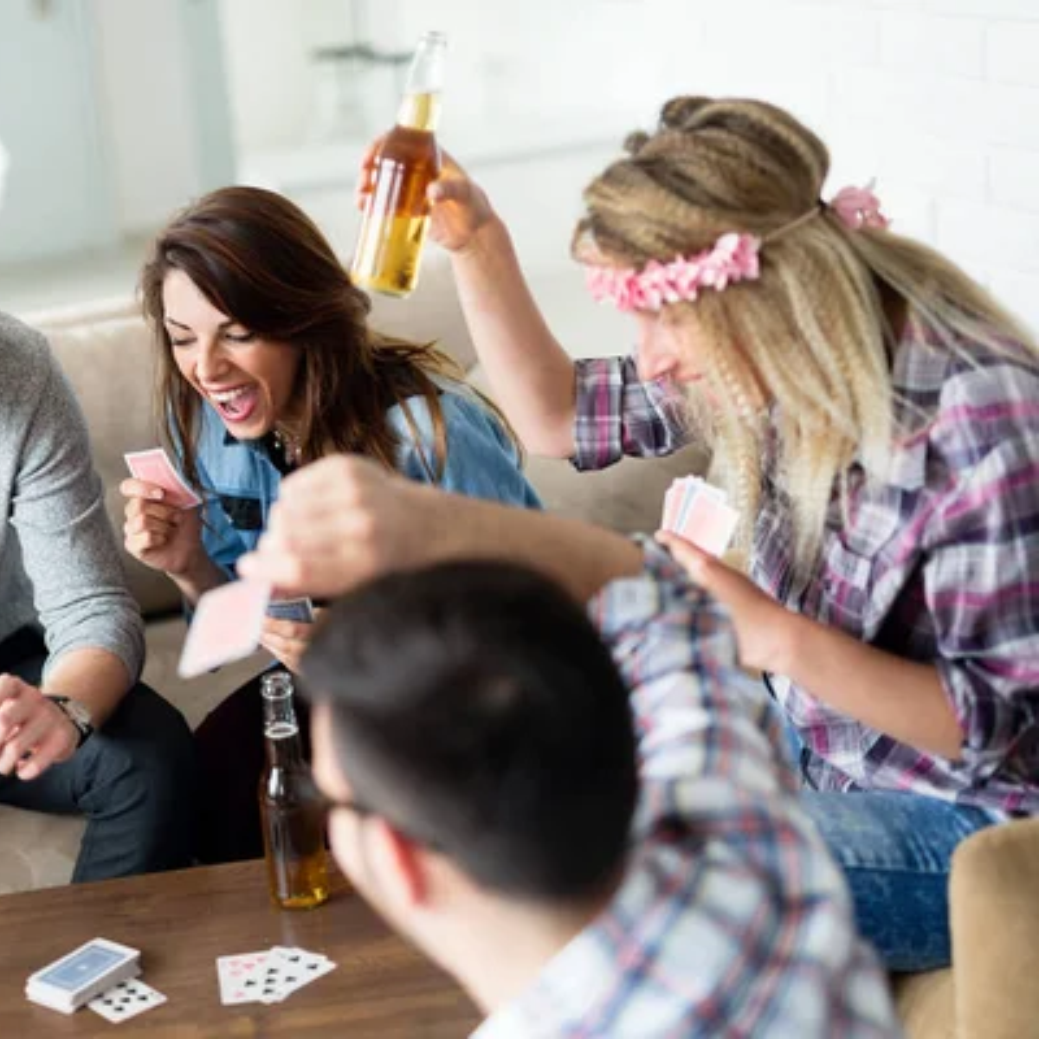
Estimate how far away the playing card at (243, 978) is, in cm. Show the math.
Edge pixels: (240, 953), (240, 1005)
Real span ≈ 5.4 cm
Span in the image = 1005 − 953 = 52 px
Focal length ≈ 1910 px
Depth = focal length × real span / span in the image = 1910 × 5.4 / 52 = 198.3 cm
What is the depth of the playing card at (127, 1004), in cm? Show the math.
Edge pixels: (88, 1008), (167, 997)
Real span ≈ 8.3 cm
Span in the image = √((167 − 88)² + (1008 − 997)²) = 80 px
Depth = focal length × real span / span in the image = 1910 × 8.3 / 80 = 198.2 cm
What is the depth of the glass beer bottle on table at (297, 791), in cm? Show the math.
Edge pixels: (276, 672), (303, 908)
Real span ≈ 26.7 cm
Span in the image = √((303 − 276)² + (908 − 672)²) = 238 px
Depth = focal length × real span / span in the image = 1910 × 26.7 / 238 = 214.3 cm
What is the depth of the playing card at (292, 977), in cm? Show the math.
Edge pixels: (260, 1000), (329, 958)
Real span ≈ 8.5 cm
Span in the image = √((329 − 260)² + (1000 − 958)²) = 81 px
Depth = focal length × real span / span in the image = 1910 × 8.5 / 81 = 200.4 cm
